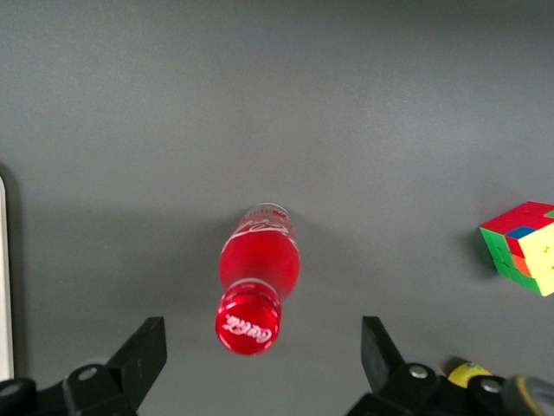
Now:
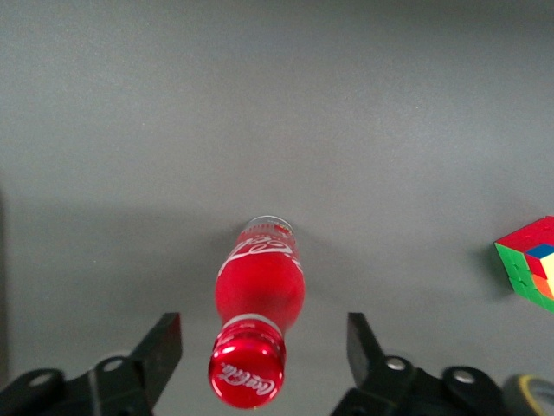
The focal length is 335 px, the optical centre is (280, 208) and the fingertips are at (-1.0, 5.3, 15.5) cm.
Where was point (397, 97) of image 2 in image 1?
[387, 91]
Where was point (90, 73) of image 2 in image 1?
[100, 71]
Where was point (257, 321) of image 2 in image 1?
[256, 283]
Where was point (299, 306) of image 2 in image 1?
[294, 278]
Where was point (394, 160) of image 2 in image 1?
[384, 150]
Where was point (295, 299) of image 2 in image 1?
[291, 270]
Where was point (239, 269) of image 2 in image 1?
[240, 244]
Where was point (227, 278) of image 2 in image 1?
[229, 252]
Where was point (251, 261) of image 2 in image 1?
[251, 238]
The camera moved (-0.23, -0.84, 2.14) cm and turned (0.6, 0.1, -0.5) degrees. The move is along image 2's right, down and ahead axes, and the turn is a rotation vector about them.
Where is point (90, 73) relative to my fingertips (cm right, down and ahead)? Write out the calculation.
Same point in image 1: (100, 71)
Lens distortion: small
Corrected for the turn = (100, 71) rotated by (-0.6, -0.1, 0.5) degrees = (101, 73)
Shift in x = 101 - 90 = 11 px
Pixels from centre = 101 - 280 = -179 px
Depth = (focal length × move right - pixels from centre × move ahead) / shift = (335 × (-0.23) - (-179) × 2.14) / 11 = (-77.05 - (-383.06)) / 11 = 306.01 / 11 = 27.8 cm
Right of the camera ≈ -16.0 cm
Down from the camera ≈ -11.4 cm
From the fingertips = (right, down, depth) - fingertips = (-16.0, -11.4, 27.8) - (-1.0, 5.3, 15.5) = (-15.0, -16.7, 12.3) cm
Between the fingers? no
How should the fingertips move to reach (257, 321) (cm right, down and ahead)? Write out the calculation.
Same point in image 1: (256, 283)
Lens distortion: small
Corrected for the turn = (256, 283) rotated by (-0.6, -0.1, 0.5) degrees = (255, 286)
Shift in y = 286 - 321 = -35 px
Pixels from centre = 286 - 208 = 78 px
Depth = (focal length × move down - pixels from centre × move ahead) / shift = (335 × (-0.84) - 78 × 2.14) / (-35) = (-281.4 - 166.92) / (-35) = -448.32 / (-35) = 12.8 cm
Right of the camera = (x - centre x) × depth / focal length = (257 - 280) × 12.8 / 335 = -0.9 cm
Down from the camera = (y - centre y) × depth / focal length = (321 - 208) × 12.8 / 335 = 4.3 cm
From the fingertips = (right, down, depth) - fingertips = (-0.9, 4.3, 12.8) - (-1.0, 5.3, 15.5) = (0.1, -1.0, -2.7) cm
Between the fingers? maybe
